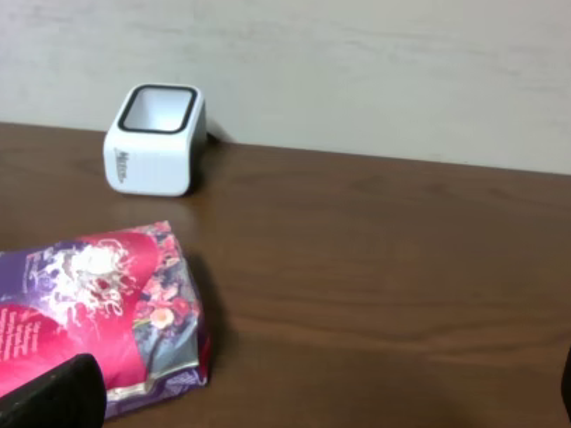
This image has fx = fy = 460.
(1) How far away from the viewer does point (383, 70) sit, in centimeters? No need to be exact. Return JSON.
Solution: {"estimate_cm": 55}
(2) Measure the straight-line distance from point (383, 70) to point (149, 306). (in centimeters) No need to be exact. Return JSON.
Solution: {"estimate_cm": 42}
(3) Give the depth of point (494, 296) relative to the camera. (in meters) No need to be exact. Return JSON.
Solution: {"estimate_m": 0.37}
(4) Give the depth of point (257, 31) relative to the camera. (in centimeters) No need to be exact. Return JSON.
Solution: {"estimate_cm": 56}
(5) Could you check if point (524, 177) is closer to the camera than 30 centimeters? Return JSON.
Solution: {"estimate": false}
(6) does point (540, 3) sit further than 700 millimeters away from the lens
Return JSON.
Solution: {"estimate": false}
